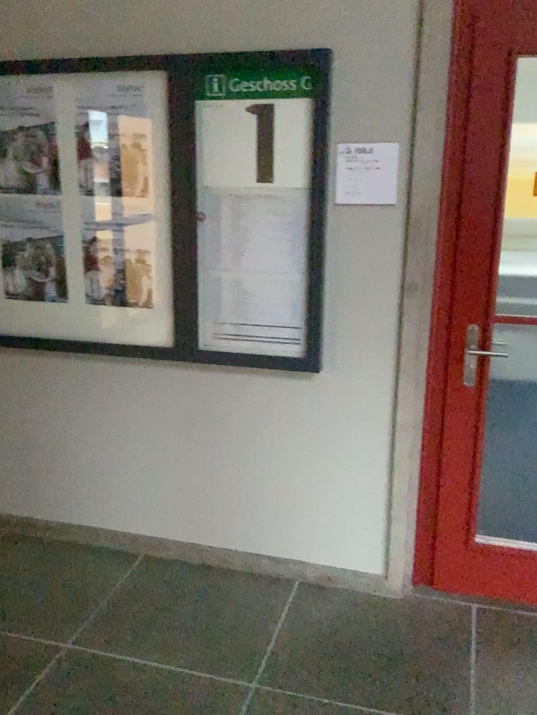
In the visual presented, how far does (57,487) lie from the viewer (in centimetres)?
328

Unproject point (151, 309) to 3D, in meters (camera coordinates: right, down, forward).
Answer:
(-0.47, -0.19, 2.94)

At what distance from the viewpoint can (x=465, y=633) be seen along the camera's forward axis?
8.82ft

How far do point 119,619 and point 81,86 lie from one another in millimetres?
1990

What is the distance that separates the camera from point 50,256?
300cm

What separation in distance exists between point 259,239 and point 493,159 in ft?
2.83

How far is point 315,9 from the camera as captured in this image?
8.22 ft

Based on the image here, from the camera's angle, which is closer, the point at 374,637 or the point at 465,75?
the point at 465,75

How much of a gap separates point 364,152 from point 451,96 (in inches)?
13.2

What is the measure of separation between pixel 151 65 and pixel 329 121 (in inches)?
27.3

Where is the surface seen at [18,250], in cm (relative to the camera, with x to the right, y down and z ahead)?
(-103, -44, 303)

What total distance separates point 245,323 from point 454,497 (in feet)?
3.39

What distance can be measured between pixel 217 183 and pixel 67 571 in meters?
1.66

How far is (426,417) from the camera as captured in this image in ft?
9.15

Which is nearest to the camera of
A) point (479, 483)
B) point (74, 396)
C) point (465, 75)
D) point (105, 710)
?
point (105, 710)

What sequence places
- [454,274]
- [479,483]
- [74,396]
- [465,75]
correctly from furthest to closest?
[74,396] → [479,483] → [454,274] → [465,75]

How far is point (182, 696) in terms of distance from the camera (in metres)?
2.33

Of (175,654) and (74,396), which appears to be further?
(74,396)

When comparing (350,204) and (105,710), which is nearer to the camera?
(105,710)

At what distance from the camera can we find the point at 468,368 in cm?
272

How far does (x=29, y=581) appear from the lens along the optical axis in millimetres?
2941

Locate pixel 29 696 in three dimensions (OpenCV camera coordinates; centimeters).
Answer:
(-75, 106, 232)

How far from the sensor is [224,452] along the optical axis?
3.01 m
